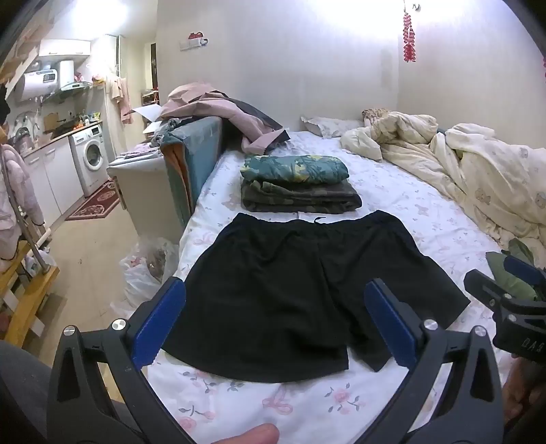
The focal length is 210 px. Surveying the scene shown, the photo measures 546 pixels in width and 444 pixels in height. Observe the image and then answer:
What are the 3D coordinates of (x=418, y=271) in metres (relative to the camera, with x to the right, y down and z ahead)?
(0.299, 0.107, 0.353)

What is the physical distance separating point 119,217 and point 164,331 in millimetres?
1812

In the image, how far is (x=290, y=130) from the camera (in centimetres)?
158.2

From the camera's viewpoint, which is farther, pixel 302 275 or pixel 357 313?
pixel 302 275

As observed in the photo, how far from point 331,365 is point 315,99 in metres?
1.702

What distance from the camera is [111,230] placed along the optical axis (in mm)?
1252

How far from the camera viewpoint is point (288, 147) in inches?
44.05

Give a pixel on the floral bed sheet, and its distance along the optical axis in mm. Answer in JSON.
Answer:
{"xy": [410, 212], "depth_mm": 537}

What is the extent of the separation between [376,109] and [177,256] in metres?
1.692

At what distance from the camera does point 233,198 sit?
575 millimetres

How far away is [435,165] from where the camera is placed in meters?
0.711

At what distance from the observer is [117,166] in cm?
65.3

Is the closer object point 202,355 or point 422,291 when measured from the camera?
point 202,355

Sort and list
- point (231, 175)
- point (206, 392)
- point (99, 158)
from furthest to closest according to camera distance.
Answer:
point (99, 158) → point (231, 175) → point (206, 392)

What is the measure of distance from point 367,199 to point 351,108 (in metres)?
1.285

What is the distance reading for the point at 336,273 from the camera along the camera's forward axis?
1.142 ft

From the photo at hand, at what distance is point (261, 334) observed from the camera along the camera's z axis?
251 mm

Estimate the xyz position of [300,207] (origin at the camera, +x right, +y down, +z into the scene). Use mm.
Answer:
(68, -33, 551)
